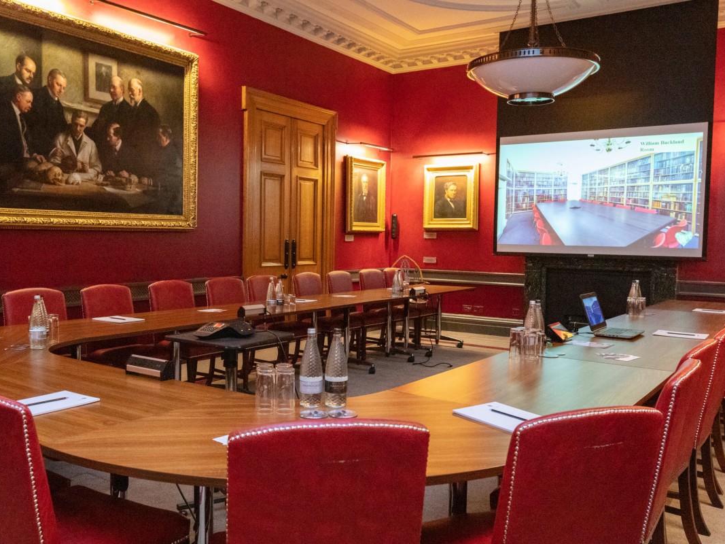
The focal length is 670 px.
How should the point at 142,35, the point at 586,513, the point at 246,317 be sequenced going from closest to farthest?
the point at 586,513 → the point at 246,317 → the point at 142,35

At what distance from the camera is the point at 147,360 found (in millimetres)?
2615

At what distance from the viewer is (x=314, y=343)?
2.11 m

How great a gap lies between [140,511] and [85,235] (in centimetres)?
402

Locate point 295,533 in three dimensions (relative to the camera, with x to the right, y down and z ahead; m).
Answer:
(-0.13, 0.51, 1.30)

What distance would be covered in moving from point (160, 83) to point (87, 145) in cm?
96

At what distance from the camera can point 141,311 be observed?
5.96 metres

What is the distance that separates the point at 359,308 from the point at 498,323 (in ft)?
6.04

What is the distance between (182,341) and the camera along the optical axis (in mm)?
3564

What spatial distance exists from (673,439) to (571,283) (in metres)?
6.38

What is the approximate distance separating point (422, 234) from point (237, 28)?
383 centimetres

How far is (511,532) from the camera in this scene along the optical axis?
149cm

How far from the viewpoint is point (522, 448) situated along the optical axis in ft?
4.68

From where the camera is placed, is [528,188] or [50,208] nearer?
[50,208]

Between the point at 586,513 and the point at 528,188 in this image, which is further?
the point at 528,188

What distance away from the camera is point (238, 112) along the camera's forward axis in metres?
6.79

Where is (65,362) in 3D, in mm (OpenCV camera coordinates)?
(-1281, 388, 2852)

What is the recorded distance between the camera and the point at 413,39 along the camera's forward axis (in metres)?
8.37

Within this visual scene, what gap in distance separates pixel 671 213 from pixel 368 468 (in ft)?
22.8

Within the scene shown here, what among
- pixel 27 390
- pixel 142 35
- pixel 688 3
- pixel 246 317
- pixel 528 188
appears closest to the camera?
pixel 27 390

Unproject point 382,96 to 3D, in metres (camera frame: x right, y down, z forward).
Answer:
(0.26, -2.38, 9.16)

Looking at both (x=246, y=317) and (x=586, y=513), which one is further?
(x=246, y=317)

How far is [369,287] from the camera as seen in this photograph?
24.8ft
